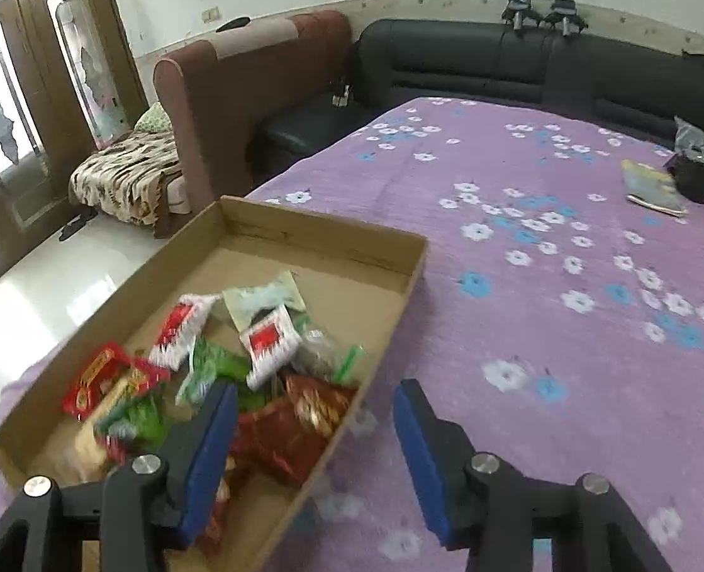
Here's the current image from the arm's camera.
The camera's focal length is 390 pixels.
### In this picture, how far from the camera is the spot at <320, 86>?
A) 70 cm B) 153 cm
B

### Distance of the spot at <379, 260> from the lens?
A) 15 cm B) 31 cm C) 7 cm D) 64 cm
B

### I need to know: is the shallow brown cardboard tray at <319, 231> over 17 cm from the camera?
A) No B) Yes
B

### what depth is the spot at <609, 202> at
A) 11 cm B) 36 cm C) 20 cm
B

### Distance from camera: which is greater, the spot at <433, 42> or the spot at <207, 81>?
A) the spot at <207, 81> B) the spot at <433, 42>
B

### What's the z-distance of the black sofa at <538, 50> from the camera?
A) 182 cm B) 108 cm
B

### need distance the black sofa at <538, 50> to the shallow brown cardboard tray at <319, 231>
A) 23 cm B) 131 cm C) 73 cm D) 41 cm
B

